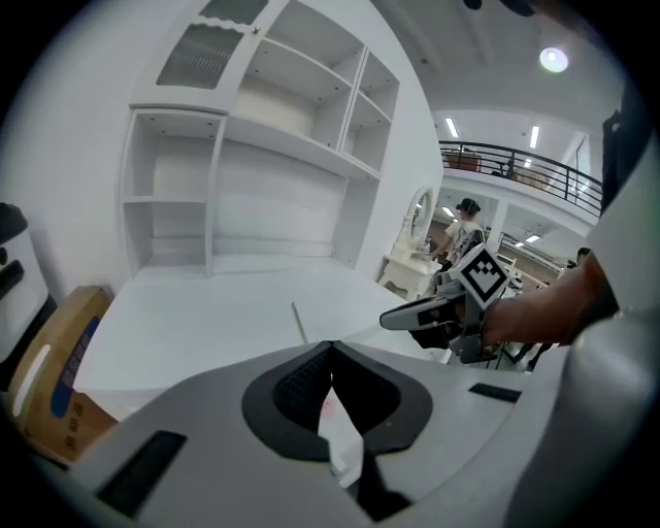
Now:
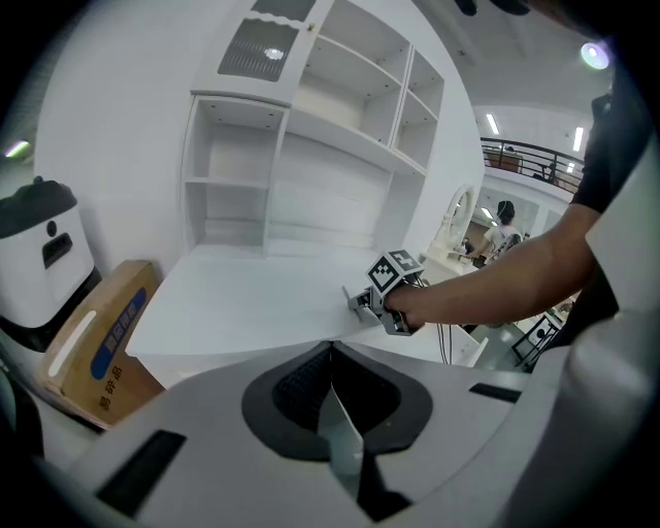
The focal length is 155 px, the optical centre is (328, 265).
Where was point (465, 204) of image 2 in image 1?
[425, 205]
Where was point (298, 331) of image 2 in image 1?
[237, 360]
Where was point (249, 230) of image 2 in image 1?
[197, 247]
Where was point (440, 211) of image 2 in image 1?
[400, 214]
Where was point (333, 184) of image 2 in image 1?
[285, 193]
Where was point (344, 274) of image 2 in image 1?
[300, 287]
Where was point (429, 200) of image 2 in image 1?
[388, 204]
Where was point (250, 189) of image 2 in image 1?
[196, 203]
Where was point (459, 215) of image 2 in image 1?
[420, 215]
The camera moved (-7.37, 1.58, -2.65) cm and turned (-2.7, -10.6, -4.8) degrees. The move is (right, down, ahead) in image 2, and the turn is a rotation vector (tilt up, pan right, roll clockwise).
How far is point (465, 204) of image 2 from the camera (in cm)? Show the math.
Same point in image 1: (425, 205)
Lens distortion: too large to triangulate
Estimated depth ≈ 145.6 cm
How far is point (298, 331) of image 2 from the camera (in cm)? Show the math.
Same point in image 1: (237, 360)
Lens distortion: too large to triangulate
Estimated depth ≈ 30.1 cm
